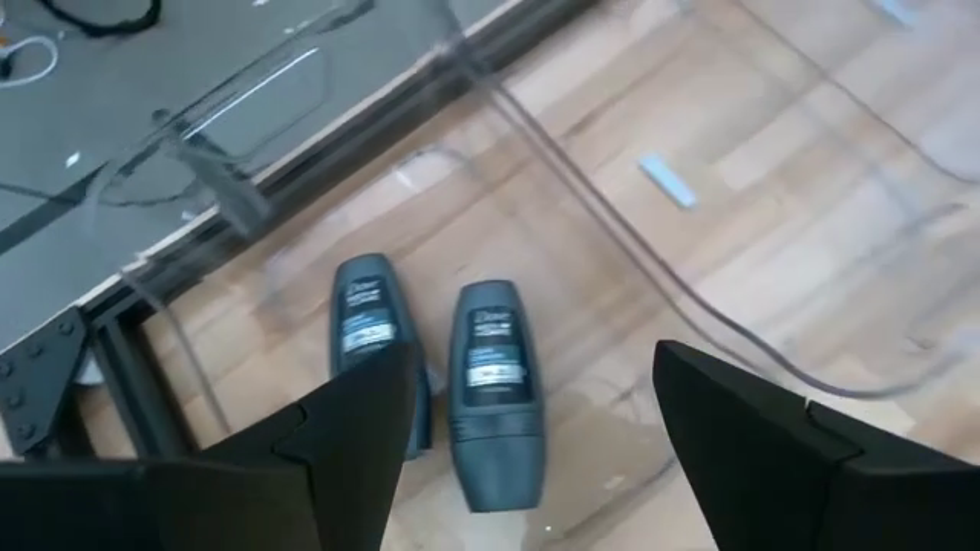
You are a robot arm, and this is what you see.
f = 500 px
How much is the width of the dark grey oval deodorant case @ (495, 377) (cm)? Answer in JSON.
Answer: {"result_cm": 4}
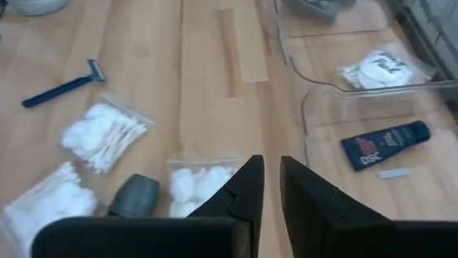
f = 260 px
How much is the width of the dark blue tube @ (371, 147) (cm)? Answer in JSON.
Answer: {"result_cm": 4}
